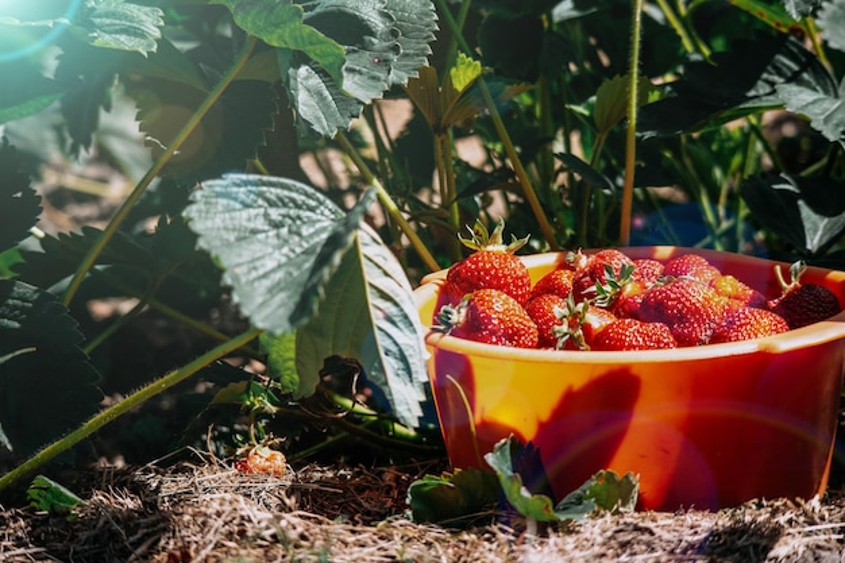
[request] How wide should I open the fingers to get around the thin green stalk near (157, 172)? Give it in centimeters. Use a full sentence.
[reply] Edge to edge, the thin green stalk near (157, 172) spans 0.4 cm.
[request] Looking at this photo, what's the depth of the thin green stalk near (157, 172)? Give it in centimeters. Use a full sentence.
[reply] The camera sees the thin green stalk near (157, 172) at a depth of 72.4 cm.
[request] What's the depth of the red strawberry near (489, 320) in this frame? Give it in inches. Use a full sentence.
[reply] The distance from the camera to the red strawberry near (489, 320) is 27.1 in.
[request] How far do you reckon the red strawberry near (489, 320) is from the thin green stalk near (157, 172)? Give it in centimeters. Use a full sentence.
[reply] Measured point to point, the red strawberry near (489, 320) and the thin green stalk near (157, 172) are 15.7 cm apart.
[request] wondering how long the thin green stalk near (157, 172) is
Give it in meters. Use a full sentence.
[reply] The overall length of the thin green stalk near (157, 172) works out to 0.140 m.
